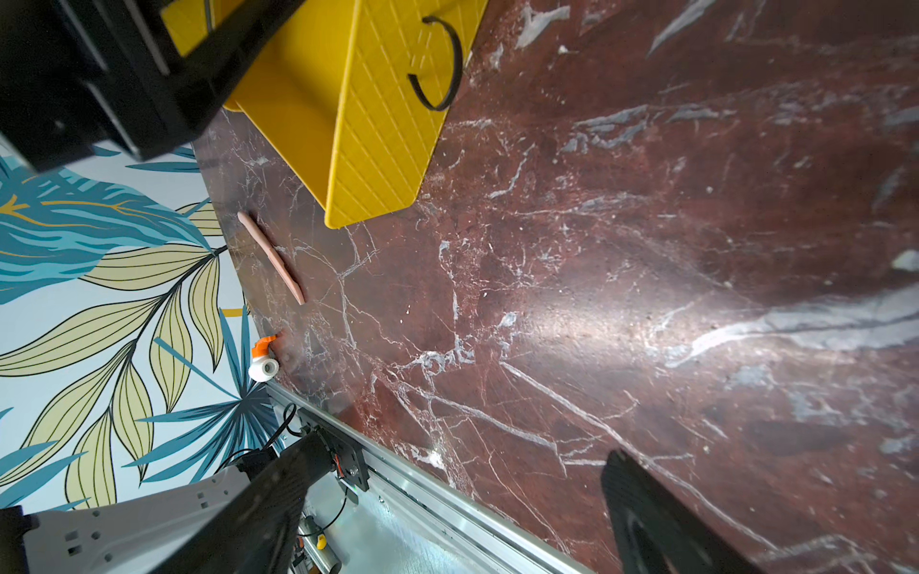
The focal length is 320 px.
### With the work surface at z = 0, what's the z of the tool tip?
10.7 centimeters.

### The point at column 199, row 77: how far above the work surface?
12.4 centimeters.

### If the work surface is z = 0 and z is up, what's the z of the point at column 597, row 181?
0.0 centimeters.

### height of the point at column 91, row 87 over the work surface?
14.8 centimeters.

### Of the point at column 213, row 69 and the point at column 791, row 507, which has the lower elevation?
The point at column 791, row 507.

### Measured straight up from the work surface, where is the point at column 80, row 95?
15.0 centimeters.

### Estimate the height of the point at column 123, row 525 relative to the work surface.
20.9 centimeters.

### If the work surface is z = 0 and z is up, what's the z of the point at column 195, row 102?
12.7 centimeters.

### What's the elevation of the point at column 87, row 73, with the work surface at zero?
14.7 centimeters.

